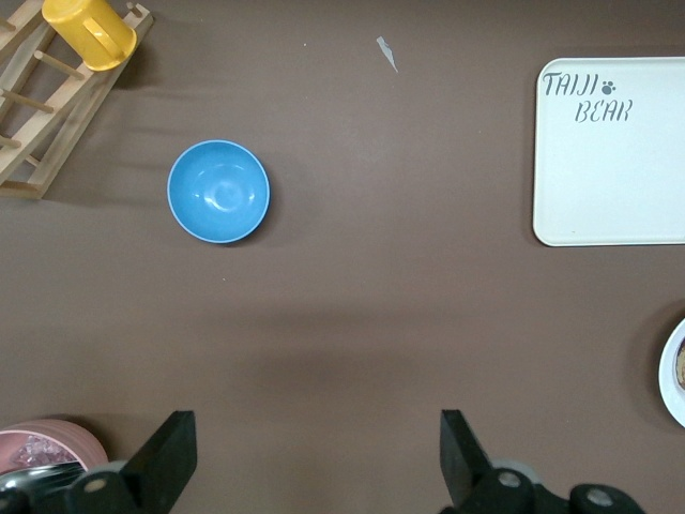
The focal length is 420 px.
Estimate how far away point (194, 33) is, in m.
0.57
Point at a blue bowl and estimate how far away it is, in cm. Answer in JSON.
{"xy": [217, 187], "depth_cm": 57.9}
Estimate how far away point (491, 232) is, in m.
0.61
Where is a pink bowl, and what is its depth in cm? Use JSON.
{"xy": [67, 434], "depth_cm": 56.8}
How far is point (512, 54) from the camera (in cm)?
58.2
